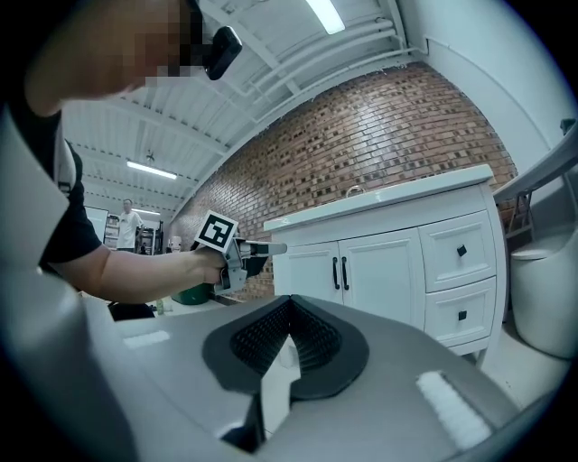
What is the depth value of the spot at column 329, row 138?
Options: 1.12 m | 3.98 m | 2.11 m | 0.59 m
1.12 m

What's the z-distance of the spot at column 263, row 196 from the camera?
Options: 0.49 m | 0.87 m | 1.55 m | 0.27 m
1.55 m

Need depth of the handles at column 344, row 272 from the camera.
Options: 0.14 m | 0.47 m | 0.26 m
0.47 m

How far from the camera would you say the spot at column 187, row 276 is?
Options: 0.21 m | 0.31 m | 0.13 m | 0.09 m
0.21 m

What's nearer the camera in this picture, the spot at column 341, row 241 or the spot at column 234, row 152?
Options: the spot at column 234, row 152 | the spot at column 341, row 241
the spot at column 341, row 241

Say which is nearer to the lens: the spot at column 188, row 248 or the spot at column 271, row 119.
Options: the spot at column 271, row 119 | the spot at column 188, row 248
the spot at column 271, row 119

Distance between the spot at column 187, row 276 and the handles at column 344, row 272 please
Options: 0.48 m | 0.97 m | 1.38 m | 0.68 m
0.48 m

